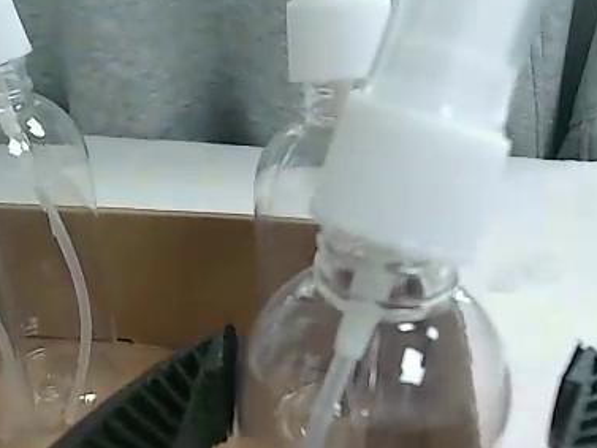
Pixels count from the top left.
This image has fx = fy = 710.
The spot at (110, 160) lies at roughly 427 millimetres from the camera.
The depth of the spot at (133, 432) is 101 millimetres.
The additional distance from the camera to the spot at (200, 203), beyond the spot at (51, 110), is 188 millimetres.
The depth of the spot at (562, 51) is 398 millimetres.
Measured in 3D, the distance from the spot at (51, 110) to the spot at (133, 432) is 114 millimetres.
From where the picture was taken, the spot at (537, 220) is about 374 millimetres away.
